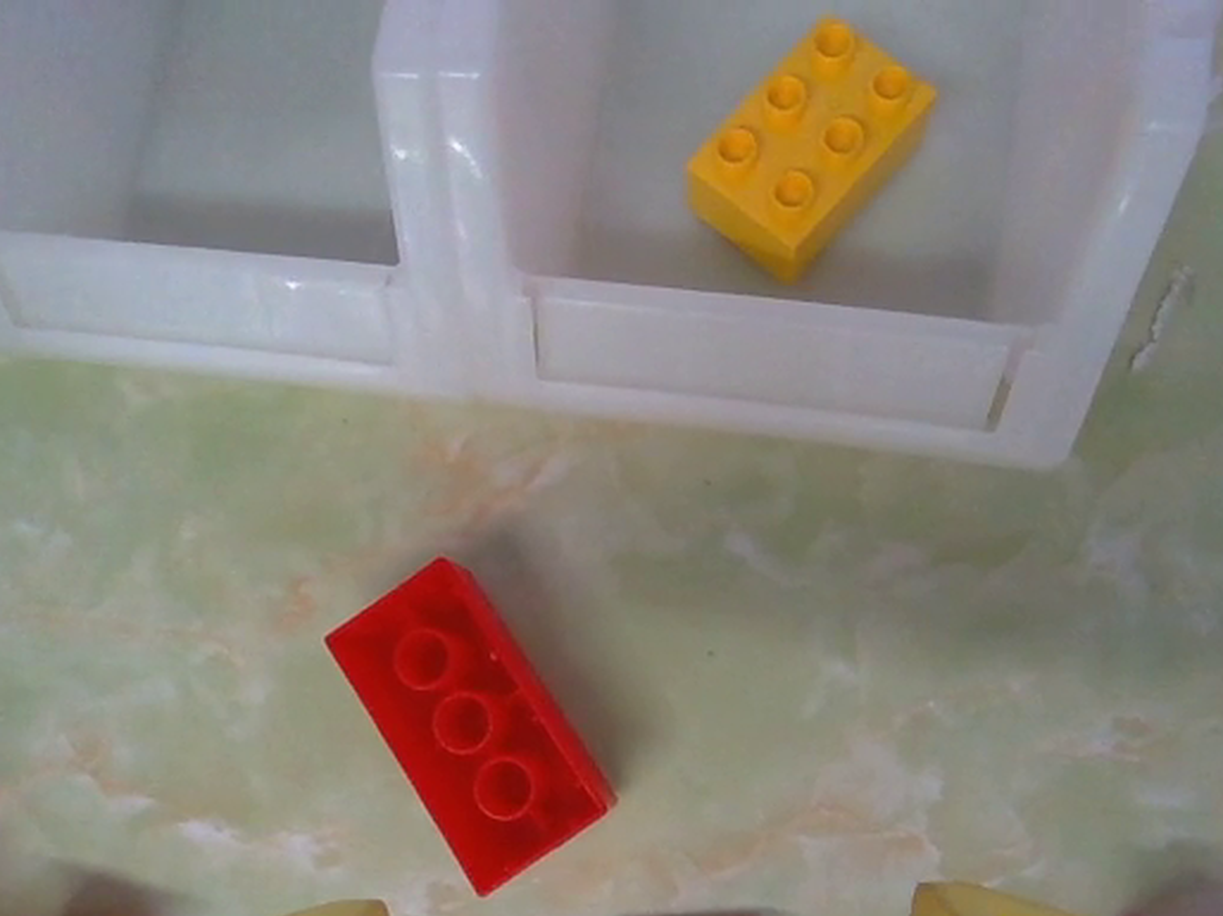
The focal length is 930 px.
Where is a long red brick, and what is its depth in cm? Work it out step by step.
Location: (469, 722)
Endpoints: (383, 596), (553, 851)
Size in the image = √((553 - 383)² + (851 - 596)²) = 306 px
Actual size ≈ 6.5 cm
Depth = focal length × actual size / size in the image = 930 × 6.5 / 306 = 19.8 cm
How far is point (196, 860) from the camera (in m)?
0.218
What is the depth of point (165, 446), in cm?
23.5
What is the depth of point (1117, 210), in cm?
14.7
